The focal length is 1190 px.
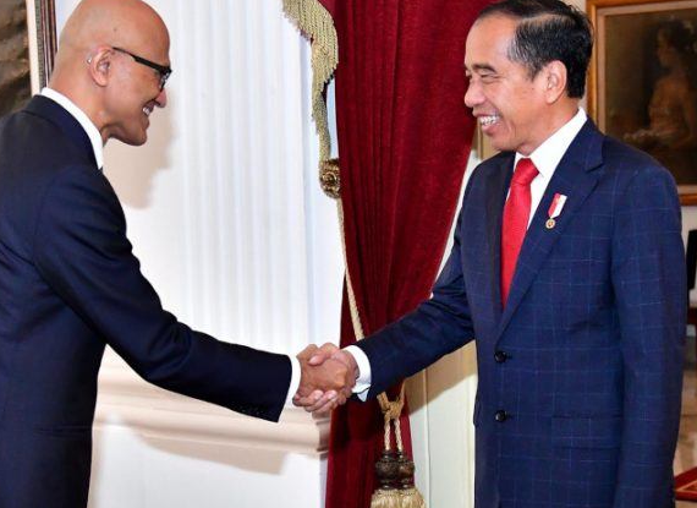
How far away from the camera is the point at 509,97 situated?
8.94 ft

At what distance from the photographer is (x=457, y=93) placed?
138 inches

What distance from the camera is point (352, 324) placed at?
3.70 meters

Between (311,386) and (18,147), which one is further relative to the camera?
(311,386)

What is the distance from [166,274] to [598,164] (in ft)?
6.46

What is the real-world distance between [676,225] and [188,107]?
2012 millimetres

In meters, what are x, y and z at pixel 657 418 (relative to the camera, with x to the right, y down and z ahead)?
(0.63, 0.34, 2.45)

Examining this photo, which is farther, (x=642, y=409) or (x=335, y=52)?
(x=335, y=52)

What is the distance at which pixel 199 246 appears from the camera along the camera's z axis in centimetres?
406

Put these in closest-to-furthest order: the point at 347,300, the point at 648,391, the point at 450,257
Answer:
the point at 648,391
the point at 450,257
the point at 347,300

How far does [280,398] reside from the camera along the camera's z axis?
2.93 metres

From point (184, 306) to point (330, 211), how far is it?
665 millimetres

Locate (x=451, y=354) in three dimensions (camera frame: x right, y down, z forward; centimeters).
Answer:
(33, 32, 376)

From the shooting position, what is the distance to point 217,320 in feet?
13.2

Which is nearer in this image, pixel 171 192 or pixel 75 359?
pixel 75 359

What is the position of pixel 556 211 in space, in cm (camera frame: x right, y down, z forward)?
(45, -9, 261)

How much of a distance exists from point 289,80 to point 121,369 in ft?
4.02

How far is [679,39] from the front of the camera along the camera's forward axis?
1103 cm

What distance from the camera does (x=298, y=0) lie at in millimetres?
3625

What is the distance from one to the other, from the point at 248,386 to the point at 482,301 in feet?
1.99

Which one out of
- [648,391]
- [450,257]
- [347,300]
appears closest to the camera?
[648,391]

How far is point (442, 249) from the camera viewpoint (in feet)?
11.7

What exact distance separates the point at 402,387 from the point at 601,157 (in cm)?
125
